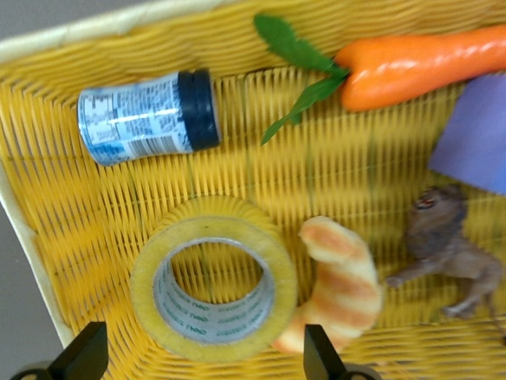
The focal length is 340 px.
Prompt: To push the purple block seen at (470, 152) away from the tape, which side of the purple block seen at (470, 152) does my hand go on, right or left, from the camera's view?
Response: left

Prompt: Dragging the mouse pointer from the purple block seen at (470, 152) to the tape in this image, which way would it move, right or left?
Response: left

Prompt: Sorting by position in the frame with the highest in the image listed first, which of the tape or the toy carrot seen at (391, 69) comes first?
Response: the toy carrot

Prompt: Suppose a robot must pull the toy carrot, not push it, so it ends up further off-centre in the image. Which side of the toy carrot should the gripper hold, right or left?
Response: right

